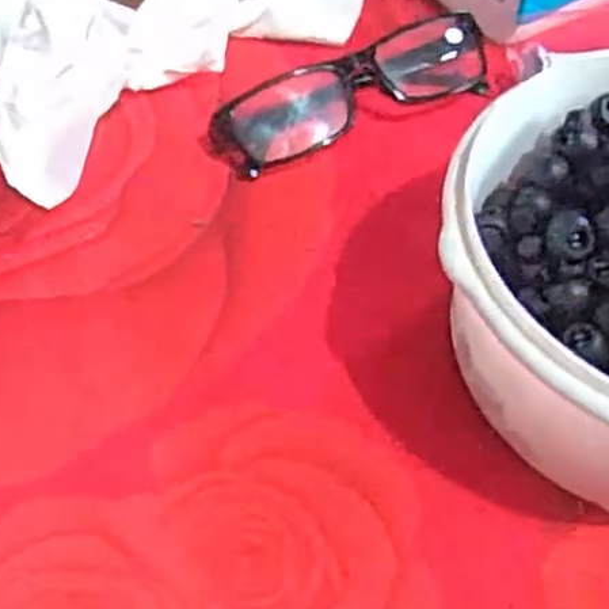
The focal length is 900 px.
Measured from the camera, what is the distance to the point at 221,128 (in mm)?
395

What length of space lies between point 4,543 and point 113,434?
0.050 meters

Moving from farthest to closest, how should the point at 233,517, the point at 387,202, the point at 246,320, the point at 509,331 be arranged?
the point at 387,202, the point at 246,320, the point at 233,517, the point at 509,331

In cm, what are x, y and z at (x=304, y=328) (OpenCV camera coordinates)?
(0.0, 0.9, 34.8)

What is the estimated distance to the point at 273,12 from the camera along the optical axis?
0.443 m

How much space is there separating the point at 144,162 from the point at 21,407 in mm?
125

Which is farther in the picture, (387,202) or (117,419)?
(387,202)

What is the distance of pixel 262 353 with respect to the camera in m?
0.338

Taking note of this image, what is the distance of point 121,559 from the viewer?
0.284 meters

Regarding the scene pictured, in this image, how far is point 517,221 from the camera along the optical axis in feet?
1.050

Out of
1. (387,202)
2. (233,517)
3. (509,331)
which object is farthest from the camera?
(387,202)

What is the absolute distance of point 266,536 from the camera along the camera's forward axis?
0.966 feet

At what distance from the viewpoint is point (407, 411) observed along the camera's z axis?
324 mm

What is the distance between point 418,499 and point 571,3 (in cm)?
27.5

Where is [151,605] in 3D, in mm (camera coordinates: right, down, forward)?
(-47, 92, 277)

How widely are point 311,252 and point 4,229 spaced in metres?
0.125

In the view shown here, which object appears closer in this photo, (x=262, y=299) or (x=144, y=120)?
(x=262, y=299)

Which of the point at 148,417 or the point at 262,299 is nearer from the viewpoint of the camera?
the point at 148,417

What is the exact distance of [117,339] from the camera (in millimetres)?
335

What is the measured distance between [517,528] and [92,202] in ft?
0.682

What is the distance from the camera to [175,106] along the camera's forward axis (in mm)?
416

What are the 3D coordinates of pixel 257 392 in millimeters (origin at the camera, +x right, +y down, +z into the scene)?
(-17, 32, 328)

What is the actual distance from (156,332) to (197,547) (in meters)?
0.085
